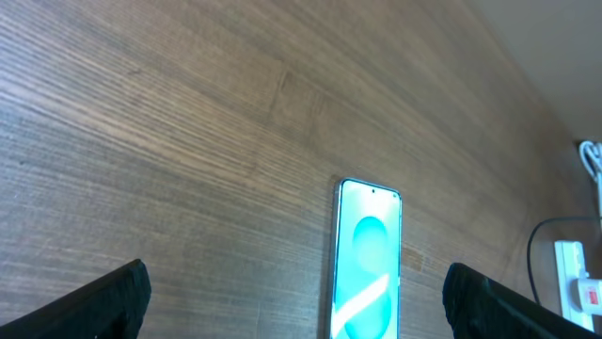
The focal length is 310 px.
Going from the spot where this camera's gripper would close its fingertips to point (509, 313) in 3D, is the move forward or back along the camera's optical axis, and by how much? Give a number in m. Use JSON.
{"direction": "back", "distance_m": 0.028}

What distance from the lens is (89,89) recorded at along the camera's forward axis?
0.151 m

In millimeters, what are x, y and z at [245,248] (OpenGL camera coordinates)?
(-34, -47, -186)

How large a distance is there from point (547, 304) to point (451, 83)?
363mm

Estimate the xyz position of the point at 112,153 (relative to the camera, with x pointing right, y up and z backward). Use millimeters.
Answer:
(-95, 9, -153)

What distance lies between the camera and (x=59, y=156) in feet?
0.459

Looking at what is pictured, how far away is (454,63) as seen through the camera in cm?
38.7

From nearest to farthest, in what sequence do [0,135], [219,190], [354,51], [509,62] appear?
[0,135]
[219,190]
[354,51]
[509,62]

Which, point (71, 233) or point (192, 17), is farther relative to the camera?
point (192, 17)

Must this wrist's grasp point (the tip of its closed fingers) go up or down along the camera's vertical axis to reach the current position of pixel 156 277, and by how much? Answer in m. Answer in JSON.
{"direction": "down", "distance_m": 0.021}

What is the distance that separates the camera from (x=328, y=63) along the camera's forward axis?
253 millimetres

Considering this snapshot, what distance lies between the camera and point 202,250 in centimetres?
17.1

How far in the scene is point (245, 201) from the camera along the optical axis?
19.1 centimetres

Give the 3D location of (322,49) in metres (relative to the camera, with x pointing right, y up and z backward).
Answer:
(0.017, 0.100, -0.251)

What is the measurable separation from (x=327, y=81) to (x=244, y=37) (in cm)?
7.6

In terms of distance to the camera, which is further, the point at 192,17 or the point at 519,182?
the point at 519,182

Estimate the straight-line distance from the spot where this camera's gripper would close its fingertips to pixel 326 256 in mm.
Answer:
131

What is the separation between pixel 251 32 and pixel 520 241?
1.467 feet

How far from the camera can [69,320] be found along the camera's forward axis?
0.204ft

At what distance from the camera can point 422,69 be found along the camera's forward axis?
339 millimetres

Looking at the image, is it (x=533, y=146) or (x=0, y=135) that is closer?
(x=0, y=135)

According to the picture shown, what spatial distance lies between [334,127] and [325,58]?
5.9 cm

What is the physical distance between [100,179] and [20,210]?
0.032 m

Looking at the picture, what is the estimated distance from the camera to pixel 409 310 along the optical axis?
0.265 m

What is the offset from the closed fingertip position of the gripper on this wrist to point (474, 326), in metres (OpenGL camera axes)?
(0.048, -0.008, 0.014)

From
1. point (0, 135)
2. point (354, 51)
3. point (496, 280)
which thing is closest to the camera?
point (0, 135)

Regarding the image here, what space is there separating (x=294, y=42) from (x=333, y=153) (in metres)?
0.091
